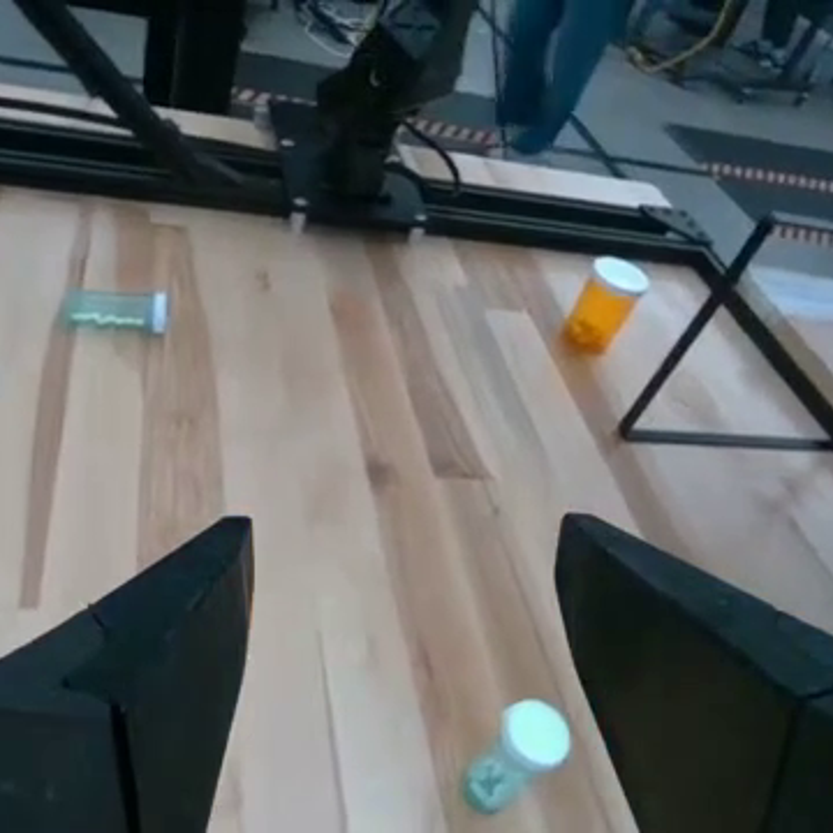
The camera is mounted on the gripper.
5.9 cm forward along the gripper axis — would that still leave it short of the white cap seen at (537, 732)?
Yes

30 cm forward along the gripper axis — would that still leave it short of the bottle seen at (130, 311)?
Yes

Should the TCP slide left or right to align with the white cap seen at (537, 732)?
Right

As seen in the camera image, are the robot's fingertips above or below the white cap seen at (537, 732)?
Above

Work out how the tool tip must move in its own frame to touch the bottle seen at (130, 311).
Left by 15.3 cm, down by 5.4 cm, forward by 40.5 cm

